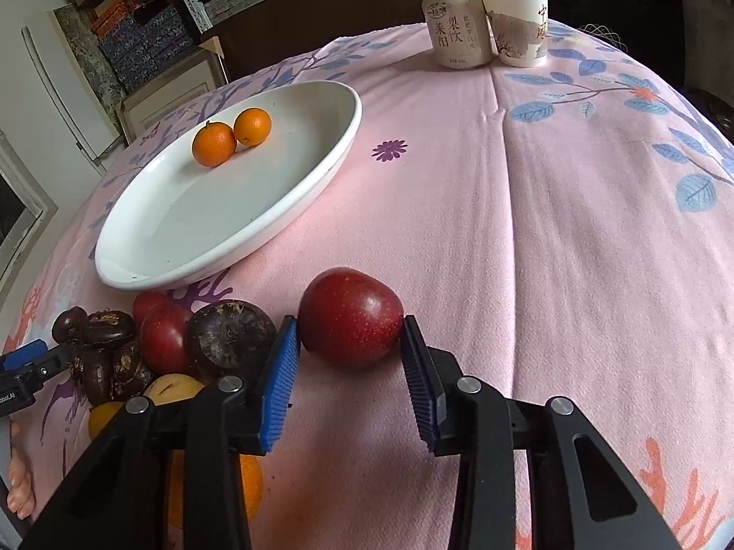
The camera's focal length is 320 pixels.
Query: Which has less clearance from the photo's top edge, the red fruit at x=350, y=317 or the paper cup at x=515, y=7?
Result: The paper cup
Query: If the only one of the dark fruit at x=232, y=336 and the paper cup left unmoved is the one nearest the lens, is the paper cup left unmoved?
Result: No
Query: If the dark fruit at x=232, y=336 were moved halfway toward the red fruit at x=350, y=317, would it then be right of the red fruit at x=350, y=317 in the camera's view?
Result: No
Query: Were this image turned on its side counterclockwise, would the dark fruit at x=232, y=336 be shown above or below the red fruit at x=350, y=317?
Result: Below
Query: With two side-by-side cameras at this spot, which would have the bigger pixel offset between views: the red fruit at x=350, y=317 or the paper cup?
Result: The red fruit
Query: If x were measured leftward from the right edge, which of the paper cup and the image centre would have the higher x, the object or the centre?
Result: The centre
